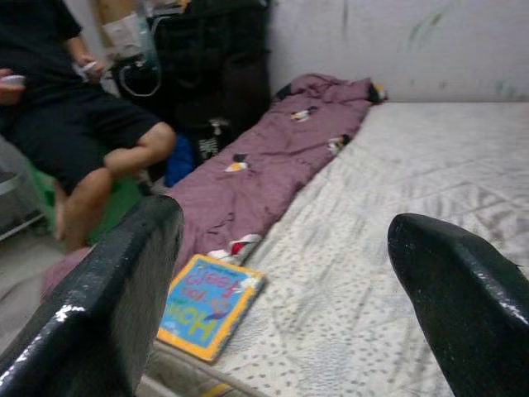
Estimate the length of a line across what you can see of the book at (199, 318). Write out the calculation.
Real size ≈ 17.9 cm
Edges: (184, 350), (227, 264)
Apparent size = √((227 - 184)² + (350 - 264)²) = 96 px
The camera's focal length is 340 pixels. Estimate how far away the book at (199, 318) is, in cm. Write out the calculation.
Distance from the camera = focal length · real size / apparent size = 340 · 17.9 / 96 = 63.4 cm
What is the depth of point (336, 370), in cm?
46.3
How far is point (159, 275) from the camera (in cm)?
8.3
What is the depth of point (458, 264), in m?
0.069
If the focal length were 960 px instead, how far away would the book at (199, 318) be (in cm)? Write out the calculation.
Distance from the camera = focal length · real size / apparent size = 960 · 17.9 / 96 = 179.0 cm
